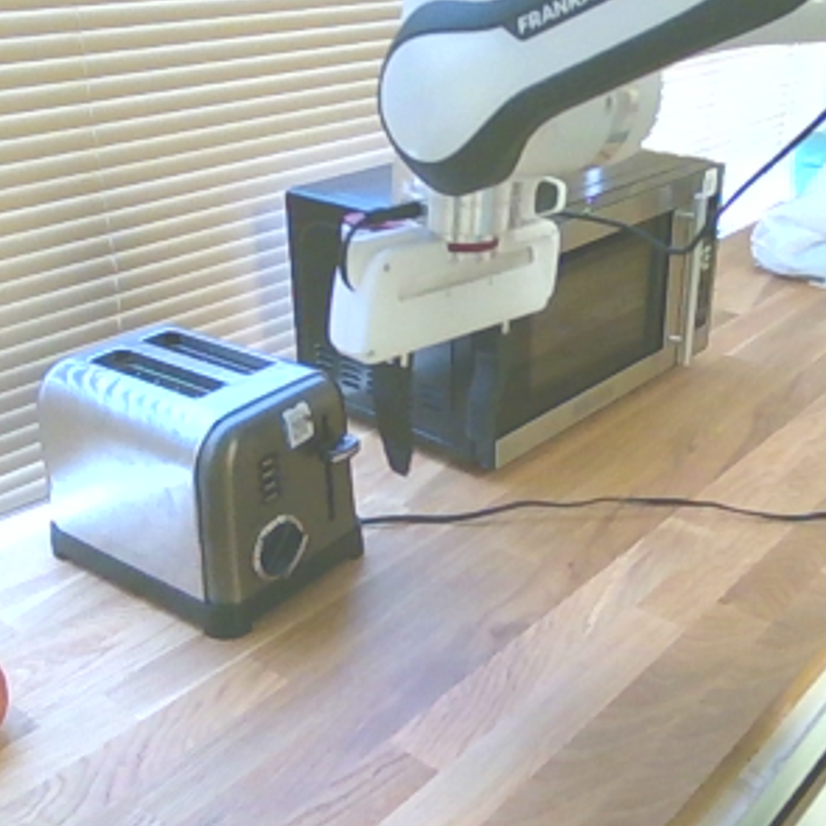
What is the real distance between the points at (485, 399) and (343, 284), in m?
0.177
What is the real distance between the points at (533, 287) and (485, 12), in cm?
29.3
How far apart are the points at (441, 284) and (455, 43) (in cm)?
20.9
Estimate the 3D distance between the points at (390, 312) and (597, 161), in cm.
16.3
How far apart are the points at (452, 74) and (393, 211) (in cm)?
15.8
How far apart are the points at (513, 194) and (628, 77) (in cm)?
21.4
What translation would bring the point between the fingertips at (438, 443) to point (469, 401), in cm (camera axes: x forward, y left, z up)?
2.3, -2.3, 3.2
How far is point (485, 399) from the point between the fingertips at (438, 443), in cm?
5.0
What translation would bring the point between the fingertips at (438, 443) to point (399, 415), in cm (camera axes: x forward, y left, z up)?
-6.2, 2.6, 1.9
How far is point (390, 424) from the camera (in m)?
0.796
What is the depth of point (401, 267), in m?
0.725
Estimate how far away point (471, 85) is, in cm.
57.0
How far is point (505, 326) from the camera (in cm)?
83.9
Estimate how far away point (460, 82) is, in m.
0.572
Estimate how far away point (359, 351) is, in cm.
72.9
